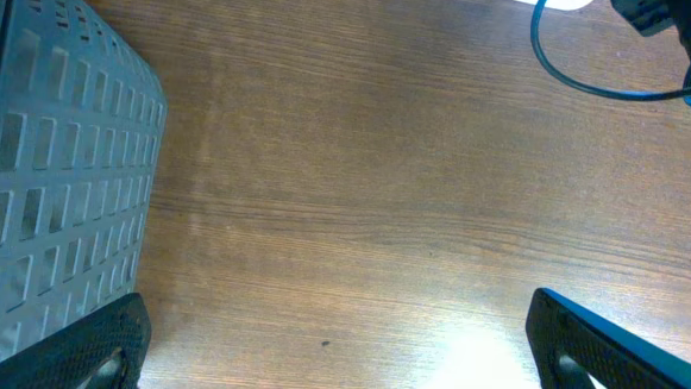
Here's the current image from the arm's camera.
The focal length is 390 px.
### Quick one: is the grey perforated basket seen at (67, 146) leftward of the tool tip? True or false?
True.

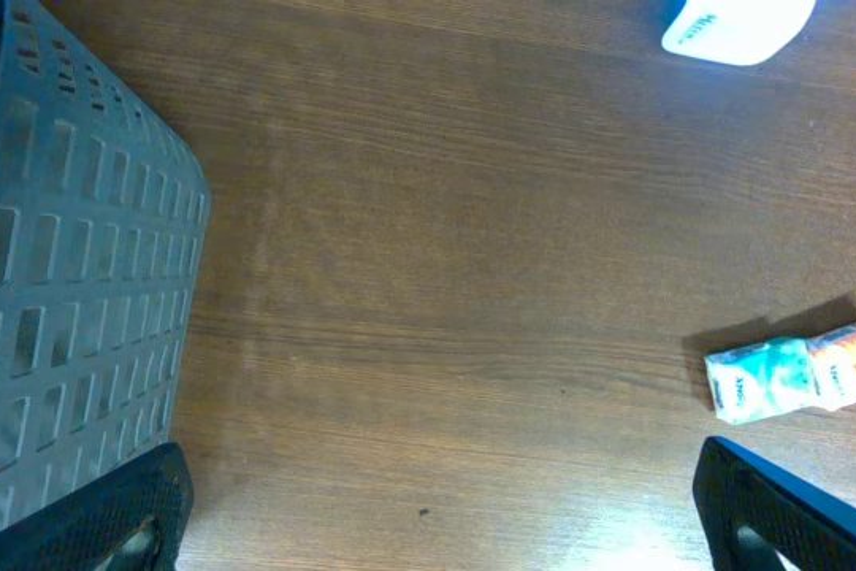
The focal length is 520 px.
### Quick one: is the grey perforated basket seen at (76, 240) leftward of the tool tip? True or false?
True.

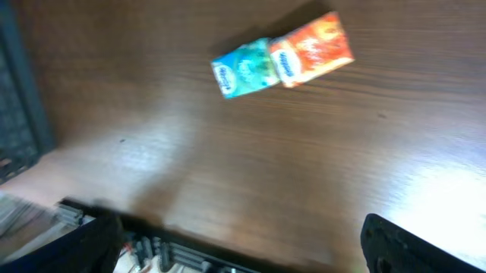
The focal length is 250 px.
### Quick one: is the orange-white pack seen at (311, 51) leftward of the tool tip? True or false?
False.

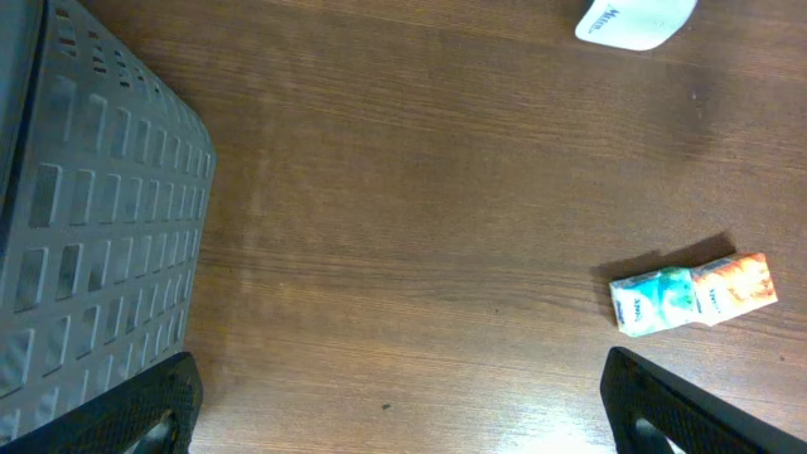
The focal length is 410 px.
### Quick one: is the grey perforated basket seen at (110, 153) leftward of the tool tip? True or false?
True.

